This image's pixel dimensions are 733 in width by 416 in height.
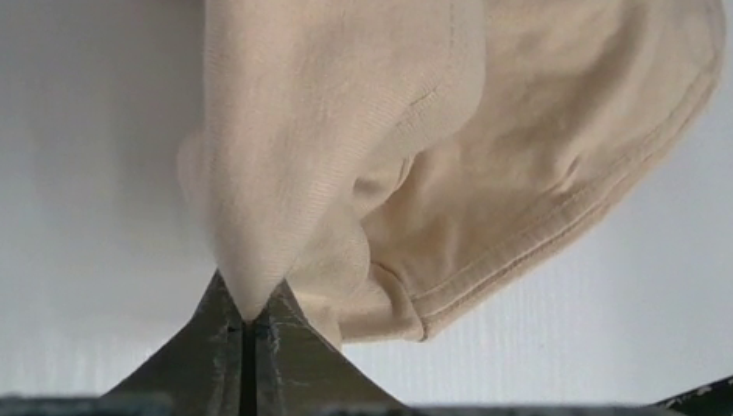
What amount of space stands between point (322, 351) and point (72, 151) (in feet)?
0.331

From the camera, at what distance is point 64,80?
16.1 cm

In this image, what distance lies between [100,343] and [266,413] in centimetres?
11.5

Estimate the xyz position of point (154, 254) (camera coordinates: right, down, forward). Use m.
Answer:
(-0.058, 0.013, 0.178)

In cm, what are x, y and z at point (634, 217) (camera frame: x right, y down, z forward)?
(10.5, 0.4, 28.7)

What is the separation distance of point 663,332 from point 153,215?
230 mm

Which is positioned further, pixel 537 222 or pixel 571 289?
pixel 571 289

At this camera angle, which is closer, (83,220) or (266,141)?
(266,141)

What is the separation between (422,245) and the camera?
213 mm

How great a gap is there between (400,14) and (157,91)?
7.8cm

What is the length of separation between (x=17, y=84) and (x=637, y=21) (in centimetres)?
18.9

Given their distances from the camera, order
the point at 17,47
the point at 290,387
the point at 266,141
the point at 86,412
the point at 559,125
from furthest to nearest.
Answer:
the point at 559,125, the point at 17,47, the point at 266,141, the point at 290,387, the point at 86,412

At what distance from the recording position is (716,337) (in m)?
0.328

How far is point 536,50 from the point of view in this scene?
22.0cm

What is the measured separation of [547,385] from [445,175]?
0.345ft

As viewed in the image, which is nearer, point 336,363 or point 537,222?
point 336,363

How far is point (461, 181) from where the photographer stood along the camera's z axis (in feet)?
0.713

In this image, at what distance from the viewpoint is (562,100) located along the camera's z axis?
22.6 centimetres

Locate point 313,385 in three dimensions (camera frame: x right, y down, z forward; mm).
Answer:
(-7, 22, 85)

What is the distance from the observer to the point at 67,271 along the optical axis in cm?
16.5

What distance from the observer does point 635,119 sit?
0.790ft

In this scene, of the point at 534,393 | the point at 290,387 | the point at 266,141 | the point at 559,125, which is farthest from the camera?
the point at 534,393

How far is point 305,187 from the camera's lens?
0.114 metres
